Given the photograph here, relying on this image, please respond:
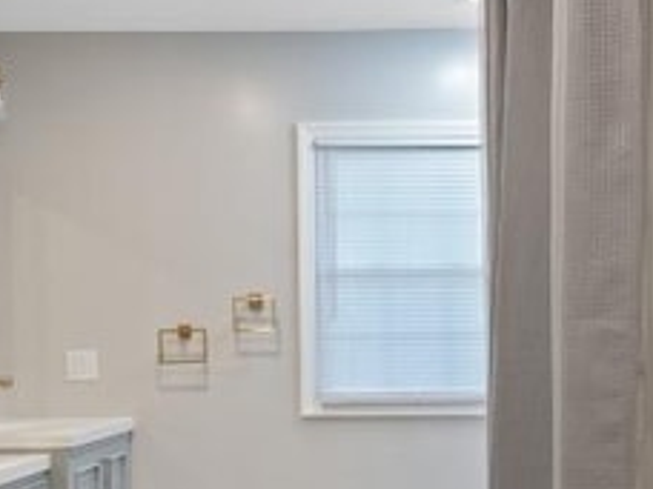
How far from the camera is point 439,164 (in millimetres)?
3843

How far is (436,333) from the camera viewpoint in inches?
147

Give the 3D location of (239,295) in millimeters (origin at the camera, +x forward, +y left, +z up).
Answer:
(3749, 353, -220)

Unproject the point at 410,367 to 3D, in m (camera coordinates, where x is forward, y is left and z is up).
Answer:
(3.72, -0.35, -0.51)

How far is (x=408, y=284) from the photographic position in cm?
377

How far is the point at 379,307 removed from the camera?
12.3 feet

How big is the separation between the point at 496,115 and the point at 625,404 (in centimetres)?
126

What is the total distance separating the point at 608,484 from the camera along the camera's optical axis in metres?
1.18

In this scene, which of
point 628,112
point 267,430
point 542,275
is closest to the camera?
point 628,112

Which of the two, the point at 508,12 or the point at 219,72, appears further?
the point at 219,72

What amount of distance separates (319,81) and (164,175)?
74 centimetres

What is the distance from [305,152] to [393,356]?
2.95 ft

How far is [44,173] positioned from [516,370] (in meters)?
2.58

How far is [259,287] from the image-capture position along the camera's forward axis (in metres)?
3.75

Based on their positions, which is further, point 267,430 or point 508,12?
point 267,430

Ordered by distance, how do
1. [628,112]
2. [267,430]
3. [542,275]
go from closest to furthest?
[628,112] < [542,275] < [267,430]

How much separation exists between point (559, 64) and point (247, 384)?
8.38 feet

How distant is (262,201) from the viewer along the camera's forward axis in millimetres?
3808

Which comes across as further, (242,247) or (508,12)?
(242,247)

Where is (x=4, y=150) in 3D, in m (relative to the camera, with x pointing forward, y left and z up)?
(3.85, 1.31, 0.37)

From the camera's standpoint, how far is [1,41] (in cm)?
390

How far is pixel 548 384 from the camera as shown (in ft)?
5.78

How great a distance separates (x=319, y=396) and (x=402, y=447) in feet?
1.30
